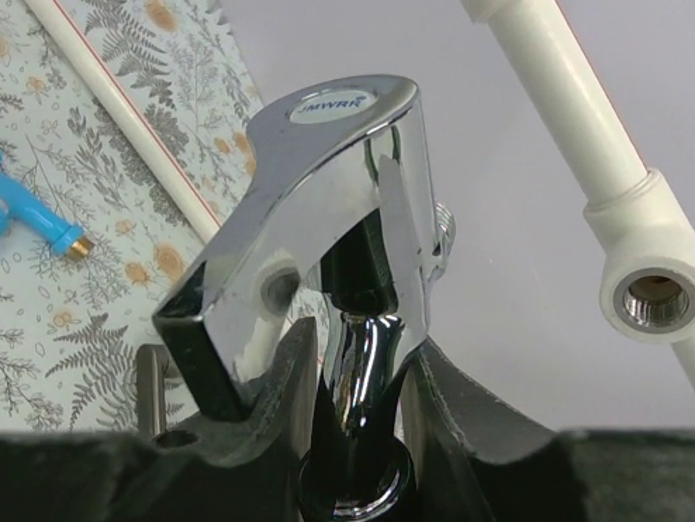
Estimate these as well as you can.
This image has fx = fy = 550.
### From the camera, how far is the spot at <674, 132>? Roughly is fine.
51 centimetres

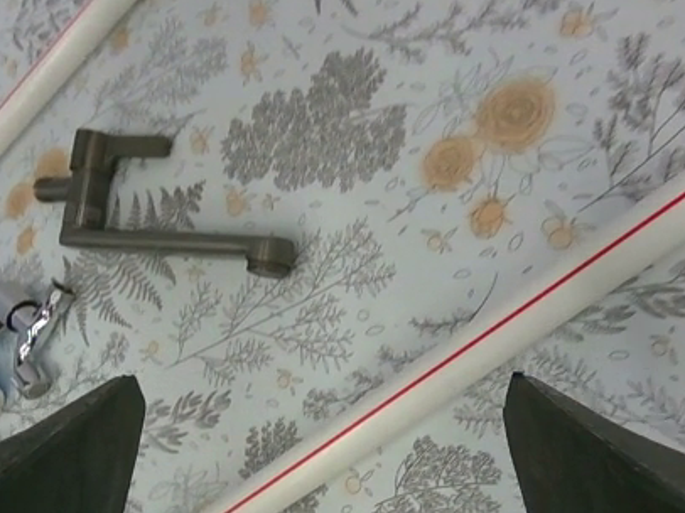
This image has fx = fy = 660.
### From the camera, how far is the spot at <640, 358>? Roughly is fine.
29 centimetres

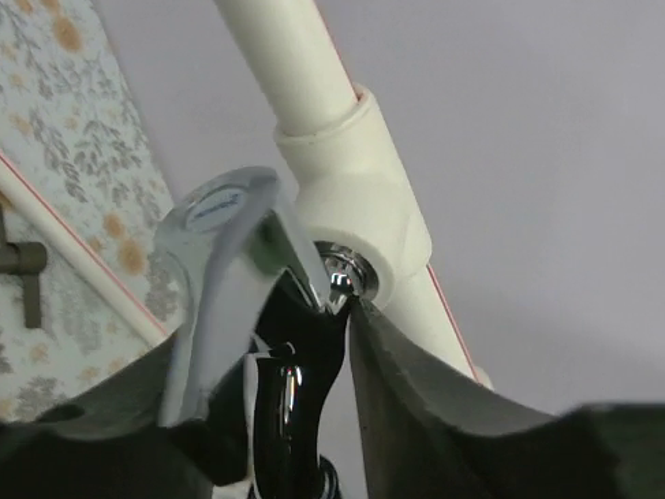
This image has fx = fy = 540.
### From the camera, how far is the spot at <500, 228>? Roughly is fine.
60 centimetres

